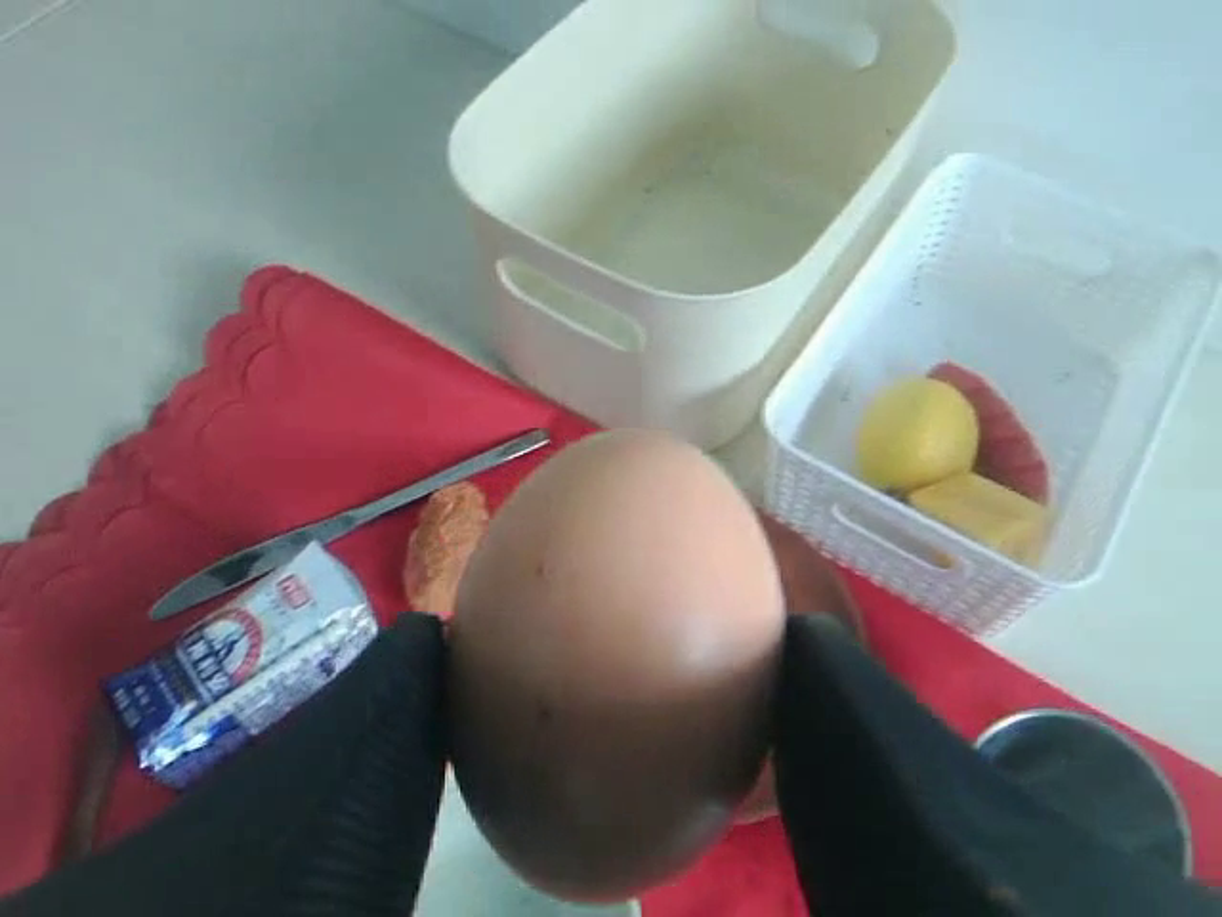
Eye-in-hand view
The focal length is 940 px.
Prompt: Someone wants to drag the yellow lemon to the red cloth near column 319, row 402. Do they drag it right or left in the picture?
A. right
B. left
Response: B

Prompt: Would the gripper, opening to 11 cm, be wide enough for the yellow lemon?
A. No
B. Yes
Response: B

